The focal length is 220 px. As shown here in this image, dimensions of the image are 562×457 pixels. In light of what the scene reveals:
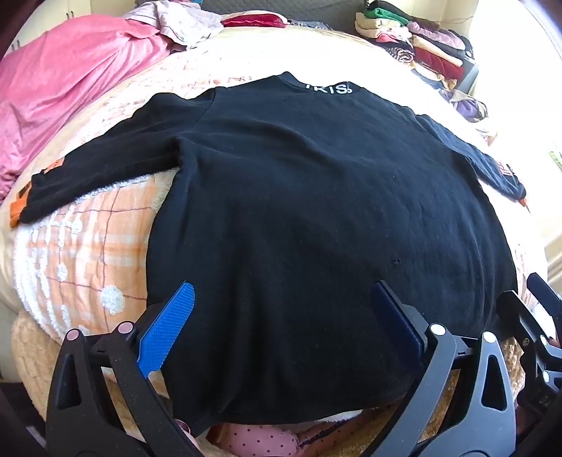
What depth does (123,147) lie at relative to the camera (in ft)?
0.648

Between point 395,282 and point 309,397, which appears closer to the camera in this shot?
point 309,397

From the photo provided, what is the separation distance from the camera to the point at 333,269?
148mm

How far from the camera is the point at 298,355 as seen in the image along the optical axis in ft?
0.409

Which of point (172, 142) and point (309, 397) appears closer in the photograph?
point (309, 397)

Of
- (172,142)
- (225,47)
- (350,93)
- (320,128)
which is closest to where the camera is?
(172,142)

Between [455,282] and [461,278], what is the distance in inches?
0.48

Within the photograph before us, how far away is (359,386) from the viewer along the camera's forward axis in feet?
0.374

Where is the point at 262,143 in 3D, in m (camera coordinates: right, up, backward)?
(-0.018, 0.082, -0.209)

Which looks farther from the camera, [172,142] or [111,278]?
[172,142]

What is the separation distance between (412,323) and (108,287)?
0.665ft

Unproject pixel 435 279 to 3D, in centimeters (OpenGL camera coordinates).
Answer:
(13.9, -4.9, -15.4)

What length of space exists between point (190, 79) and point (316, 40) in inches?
29.73

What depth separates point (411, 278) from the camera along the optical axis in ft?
0.493

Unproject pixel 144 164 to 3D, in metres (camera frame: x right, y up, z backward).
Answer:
(-0.137, 0.061, -0.183)

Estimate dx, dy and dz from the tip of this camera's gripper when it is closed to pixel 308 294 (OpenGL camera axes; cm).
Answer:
(1.9, -1.2, -1.0)

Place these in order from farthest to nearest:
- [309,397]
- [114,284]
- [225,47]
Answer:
[225,47] > [114,284] > [309,397]

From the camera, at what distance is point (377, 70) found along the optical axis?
530mm

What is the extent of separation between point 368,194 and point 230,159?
12.8cm

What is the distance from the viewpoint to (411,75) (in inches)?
24.76

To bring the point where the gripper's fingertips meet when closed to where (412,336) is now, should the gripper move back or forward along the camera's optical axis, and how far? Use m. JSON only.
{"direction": "back", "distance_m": 0.067}

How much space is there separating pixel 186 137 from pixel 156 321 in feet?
0.594

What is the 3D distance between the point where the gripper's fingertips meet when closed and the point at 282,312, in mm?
23

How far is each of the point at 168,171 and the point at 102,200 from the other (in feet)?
0.258

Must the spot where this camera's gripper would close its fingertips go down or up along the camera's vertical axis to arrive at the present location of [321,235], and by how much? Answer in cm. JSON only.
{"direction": "up", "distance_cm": 2.7}

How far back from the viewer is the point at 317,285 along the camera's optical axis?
0.143 metres

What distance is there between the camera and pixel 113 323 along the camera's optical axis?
0.393ft
